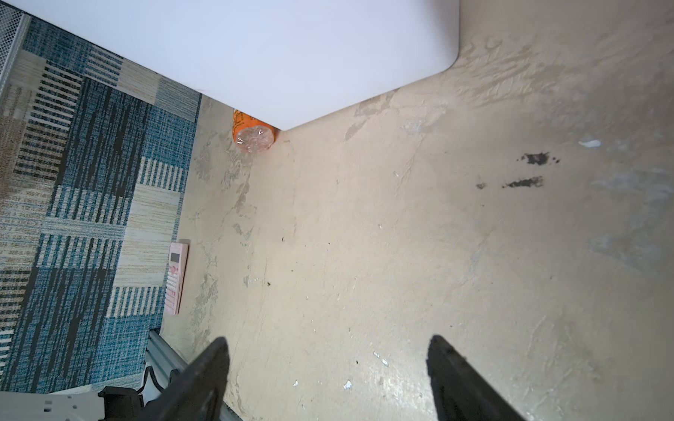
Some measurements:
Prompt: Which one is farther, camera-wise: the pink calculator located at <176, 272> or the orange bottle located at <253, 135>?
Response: The pink calculator

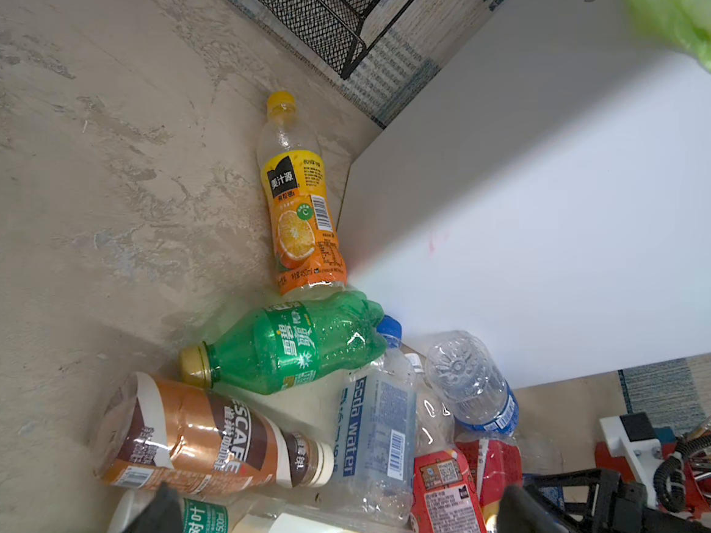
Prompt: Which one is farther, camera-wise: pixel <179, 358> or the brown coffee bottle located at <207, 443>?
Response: Pixel <179, 358>

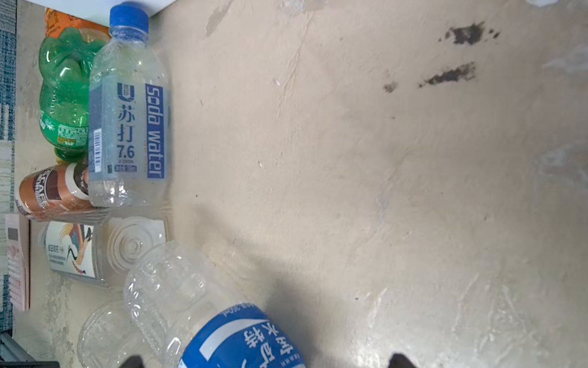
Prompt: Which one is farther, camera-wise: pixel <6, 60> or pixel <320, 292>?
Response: Pixel <6, 60>

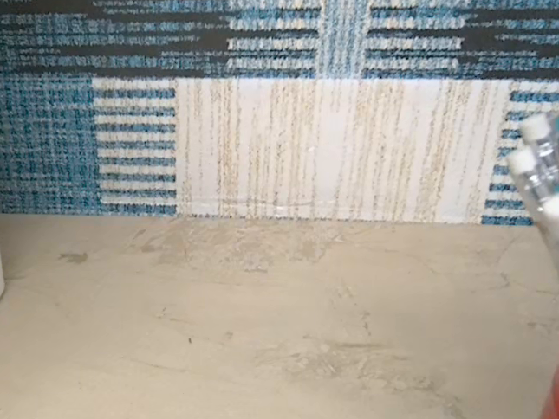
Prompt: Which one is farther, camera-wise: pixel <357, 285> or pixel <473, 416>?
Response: Pixel <357, 285>

